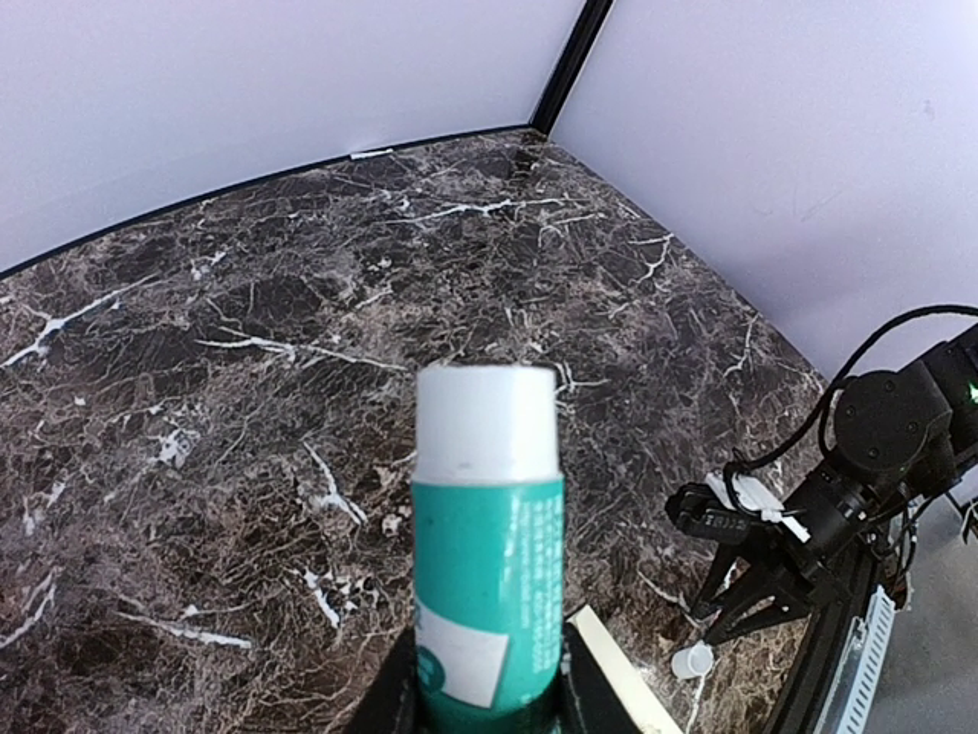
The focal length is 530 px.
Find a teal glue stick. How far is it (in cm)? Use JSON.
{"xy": [486, 493], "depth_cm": 7.2}
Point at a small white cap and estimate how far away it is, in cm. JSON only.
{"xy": [694, 661], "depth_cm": 7.2}
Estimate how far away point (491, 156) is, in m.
0.698
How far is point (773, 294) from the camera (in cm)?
72.6
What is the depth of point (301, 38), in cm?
44.0
